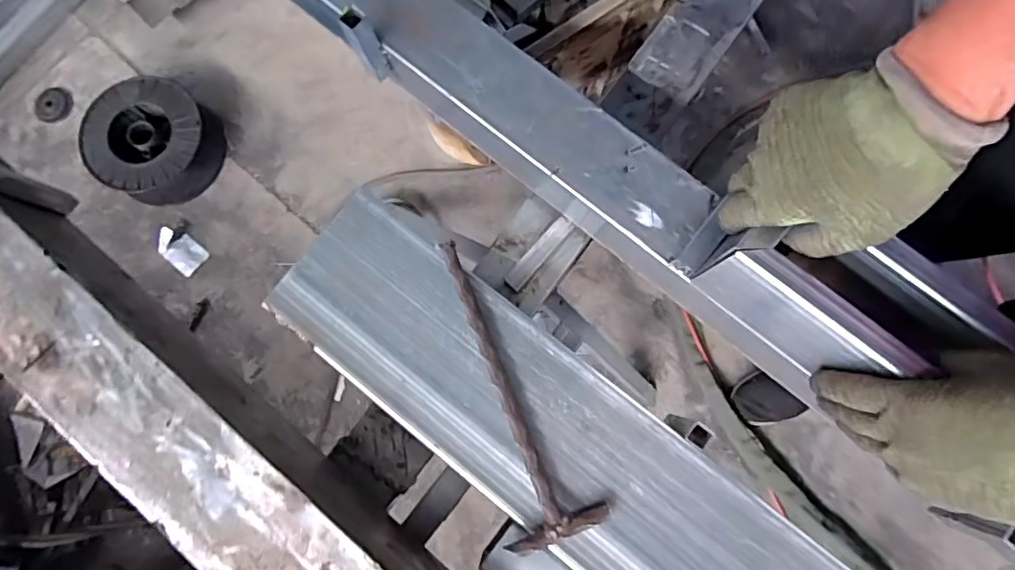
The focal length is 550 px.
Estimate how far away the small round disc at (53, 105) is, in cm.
131.0
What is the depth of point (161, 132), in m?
1.17
